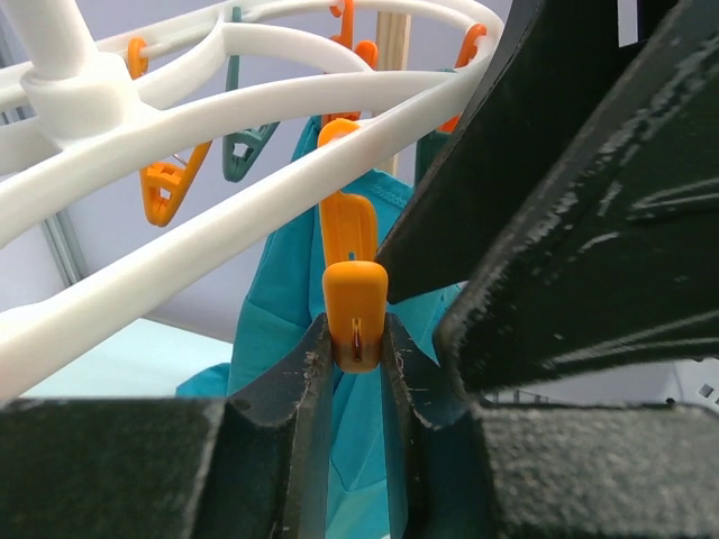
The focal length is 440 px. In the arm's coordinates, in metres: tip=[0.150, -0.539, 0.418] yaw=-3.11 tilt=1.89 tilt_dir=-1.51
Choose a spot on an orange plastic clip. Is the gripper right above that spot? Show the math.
Orange plastic clip: at (355, 298)
Where the gripper would land: (356, 316)
Gap right in the picture ~ -0.002 m
Gap up in the picture ~ -0.021 m (as if seen from straight overhead; perspective puts the point's pixel above the landing spot)
Picture right, in the arm's axes = (cos(yaw), sin(yaw)) = (cos(-3.11), sin(-3.11)) = (-1.000, -0.032)
Picture up, in the arm's axes = (-sin(yaw), cos(yaw)) = (0.032, -1.000)
Move = gap right * picture right + gap up * picture up = -0.002 * (-1.000, -0.032) + (-0.021) * (0.032, -1.000) = (0.001, 0.021) m
New position = tip + move = (0.150, -0.539) + (0.001, 0.021) = (0.151, -0.518) m
Distance to move = sqrt(0.001**2 + 0.021**2) = 0.021 m
Lined up (within 0.02 m)? 0.021 >= 0.02, so no
